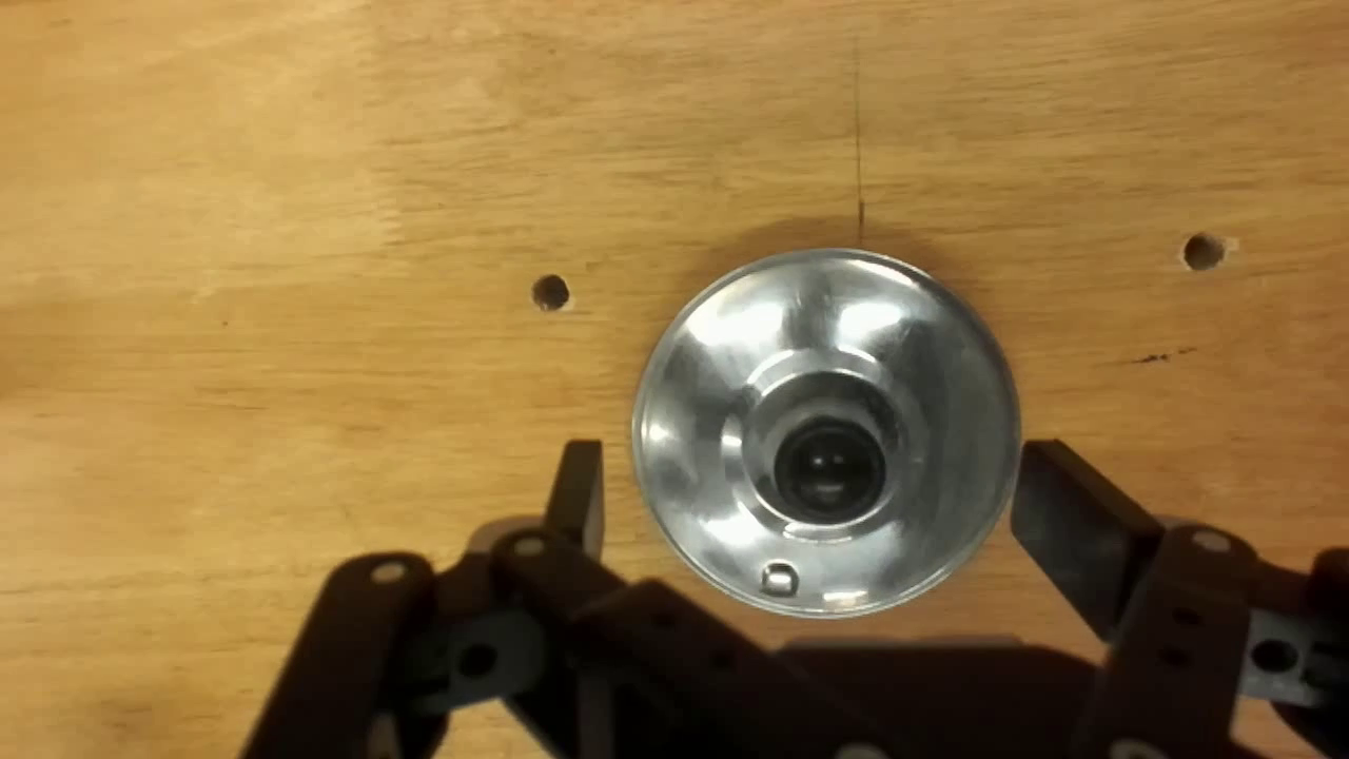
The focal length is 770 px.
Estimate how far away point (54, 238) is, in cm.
21.4
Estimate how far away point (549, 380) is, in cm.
20.7
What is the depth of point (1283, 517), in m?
0.195
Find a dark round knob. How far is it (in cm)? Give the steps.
Position in the image: (831, 462)
Edges: (775, 470), (883, 470)
Apparent size = 883 − 775 = 108 px
Real size ≈ 2.5 cm
Depth = focal length × real size / apparent size = 770 × 2.5 / 108 = 17.8 cm
